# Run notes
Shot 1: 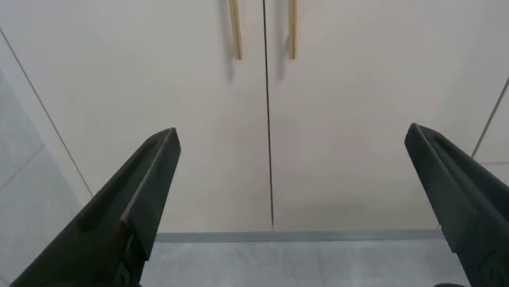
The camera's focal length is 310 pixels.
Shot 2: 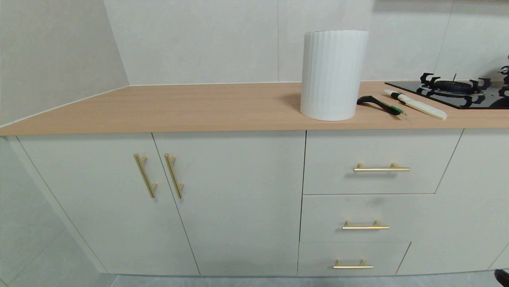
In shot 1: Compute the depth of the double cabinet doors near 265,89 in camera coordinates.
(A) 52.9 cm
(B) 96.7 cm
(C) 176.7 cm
A
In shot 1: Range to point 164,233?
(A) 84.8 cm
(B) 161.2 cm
A
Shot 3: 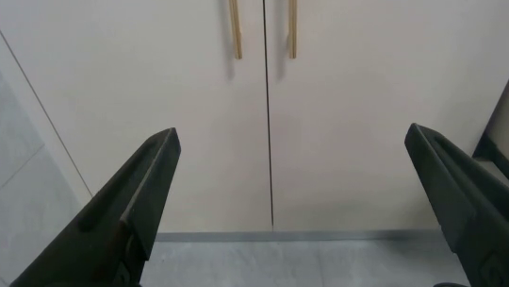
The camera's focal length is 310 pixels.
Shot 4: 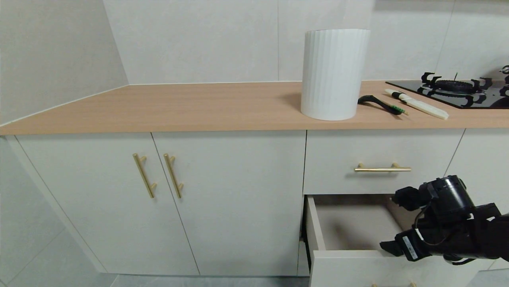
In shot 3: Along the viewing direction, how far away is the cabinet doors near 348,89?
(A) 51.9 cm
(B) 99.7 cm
A
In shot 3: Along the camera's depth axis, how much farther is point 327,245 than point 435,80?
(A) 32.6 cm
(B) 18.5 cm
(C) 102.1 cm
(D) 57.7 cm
A
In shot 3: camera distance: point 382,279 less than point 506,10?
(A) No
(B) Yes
A
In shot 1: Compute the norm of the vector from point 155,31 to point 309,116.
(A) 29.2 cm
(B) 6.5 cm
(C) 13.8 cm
A
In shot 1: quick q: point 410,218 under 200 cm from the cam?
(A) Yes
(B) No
A
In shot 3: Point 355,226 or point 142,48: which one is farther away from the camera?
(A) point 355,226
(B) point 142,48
A
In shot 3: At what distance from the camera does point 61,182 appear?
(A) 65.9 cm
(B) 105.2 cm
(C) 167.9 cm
A
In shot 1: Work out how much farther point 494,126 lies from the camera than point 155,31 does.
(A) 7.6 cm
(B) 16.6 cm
A
